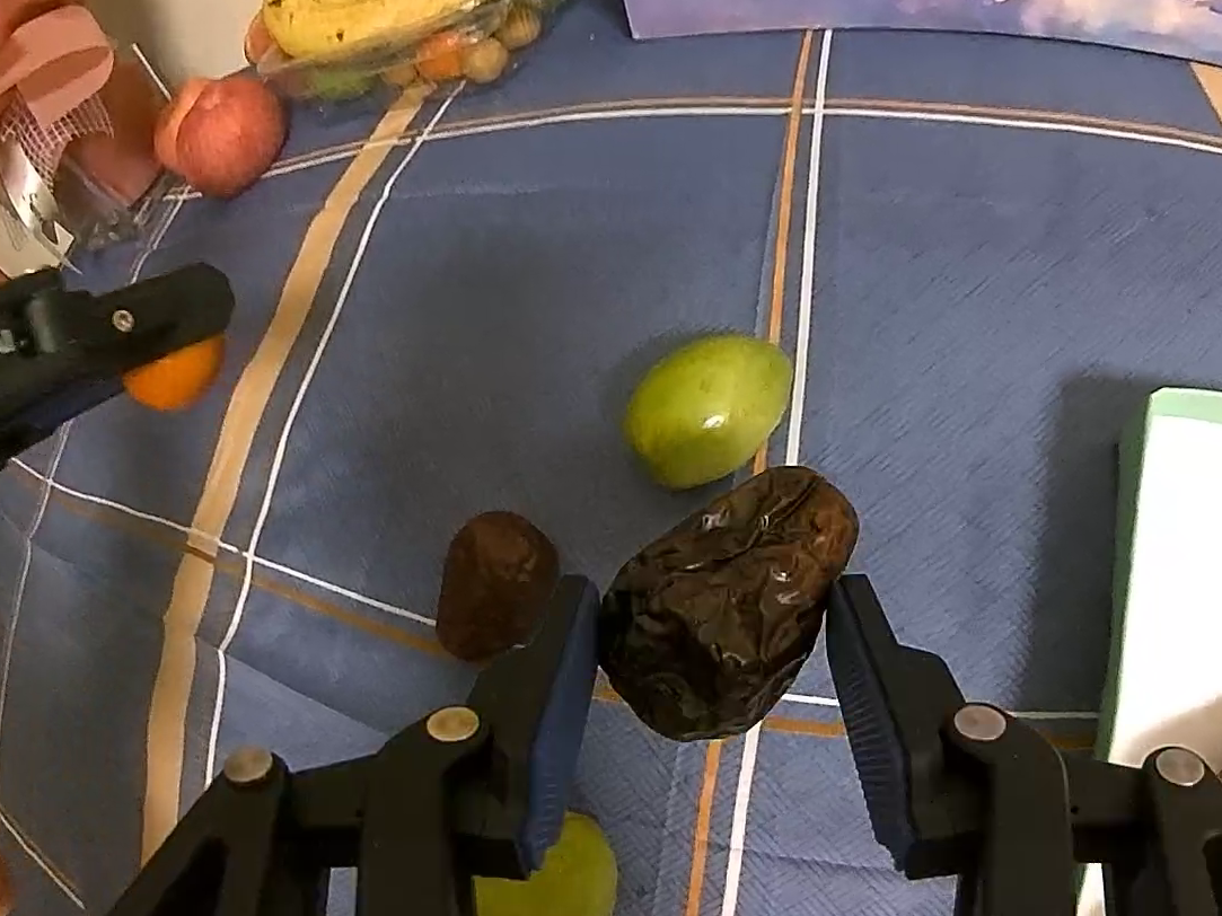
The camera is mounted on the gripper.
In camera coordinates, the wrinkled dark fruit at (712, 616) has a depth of 10.4 cm.
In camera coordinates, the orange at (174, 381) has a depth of 13.2 cm.
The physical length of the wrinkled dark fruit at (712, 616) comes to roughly 5.2 cm.
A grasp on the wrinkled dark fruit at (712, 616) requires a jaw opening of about 3.1 cm.
